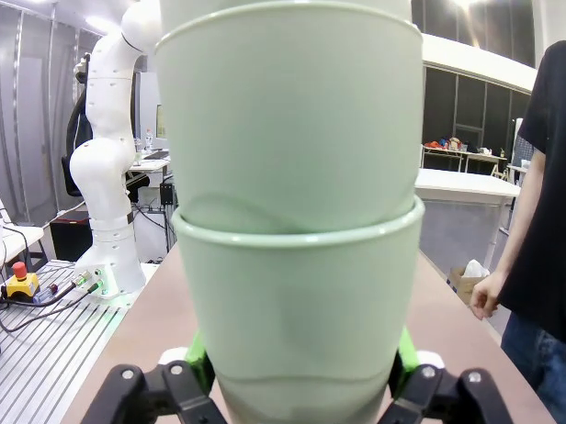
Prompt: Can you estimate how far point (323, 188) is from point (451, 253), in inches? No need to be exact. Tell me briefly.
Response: Looks like 131 inches.

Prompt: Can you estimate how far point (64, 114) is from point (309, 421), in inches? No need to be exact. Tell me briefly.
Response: Looks like 185 inches.

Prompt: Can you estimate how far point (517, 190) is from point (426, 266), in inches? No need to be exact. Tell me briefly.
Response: Looks like 68 inches.

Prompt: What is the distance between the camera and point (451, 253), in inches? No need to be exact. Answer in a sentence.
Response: I'd say 116 inches.

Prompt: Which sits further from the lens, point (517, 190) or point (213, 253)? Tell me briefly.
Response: Probably point (517, 190).

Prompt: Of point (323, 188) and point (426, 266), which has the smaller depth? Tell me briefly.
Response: Point (323, 188), it seems.

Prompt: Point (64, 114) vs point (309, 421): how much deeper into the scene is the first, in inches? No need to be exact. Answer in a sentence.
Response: Point (64, 114) is 136 inches farther back.

